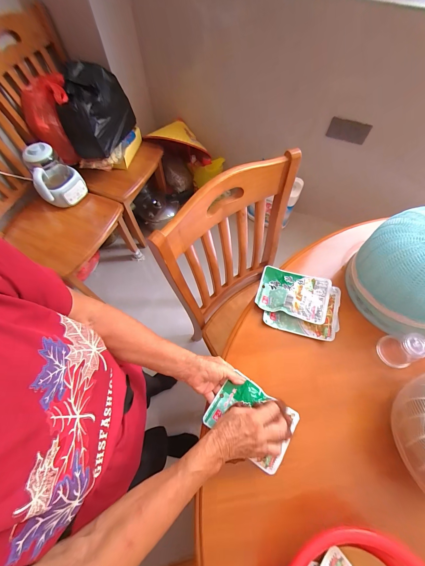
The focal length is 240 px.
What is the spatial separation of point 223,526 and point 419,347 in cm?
45.6

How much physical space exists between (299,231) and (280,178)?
4.559ft

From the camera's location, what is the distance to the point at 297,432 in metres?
0.447

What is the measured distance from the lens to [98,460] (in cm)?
30.4

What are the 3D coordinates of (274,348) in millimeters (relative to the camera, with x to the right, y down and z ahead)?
(133, 141, 521)

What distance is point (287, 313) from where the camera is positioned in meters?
0.532

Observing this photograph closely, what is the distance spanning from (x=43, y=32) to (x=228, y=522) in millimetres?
1723

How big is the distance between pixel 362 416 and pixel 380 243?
0.332 meters

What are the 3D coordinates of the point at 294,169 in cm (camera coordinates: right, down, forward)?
(20.0, -27.5, 59.3)

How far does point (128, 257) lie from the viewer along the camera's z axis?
1472 mm

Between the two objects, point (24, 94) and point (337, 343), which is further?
point (24, 94)

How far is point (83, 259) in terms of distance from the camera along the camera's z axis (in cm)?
100.8

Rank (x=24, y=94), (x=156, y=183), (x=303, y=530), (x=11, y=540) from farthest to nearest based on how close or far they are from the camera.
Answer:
(x=156, y=183)
(x=24, y=94)
(x=303, y=530)
(x=11, y=540)

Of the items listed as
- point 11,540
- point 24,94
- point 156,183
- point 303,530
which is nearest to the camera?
point 11,540

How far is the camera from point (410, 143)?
1.575m

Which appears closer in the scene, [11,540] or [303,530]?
[11,540]

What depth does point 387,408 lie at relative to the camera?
18.07 inches

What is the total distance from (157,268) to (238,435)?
1198 millimetres

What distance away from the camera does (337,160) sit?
161.4 centimetres

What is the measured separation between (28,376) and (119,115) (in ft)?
3.839

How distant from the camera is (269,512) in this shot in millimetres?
401

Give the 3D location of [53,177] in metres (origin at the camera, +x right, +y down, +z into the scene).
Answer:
(-0.714, -0.472, 1.094)

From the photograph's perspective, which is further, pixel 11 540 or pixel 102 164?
pixel 102 164
